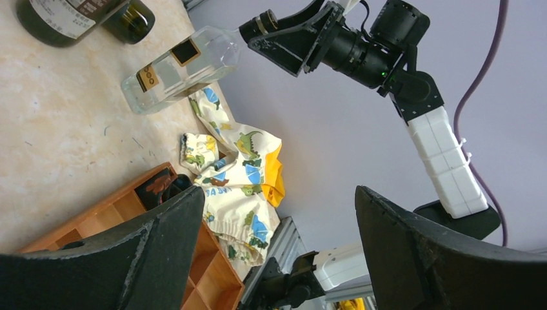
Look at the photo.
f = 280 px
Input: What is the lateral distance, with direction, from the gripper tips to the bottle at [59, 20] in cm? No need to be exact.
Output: Left 28cm
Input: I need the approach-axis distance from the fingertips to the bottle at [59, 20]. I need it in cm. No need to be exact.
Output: 27cm
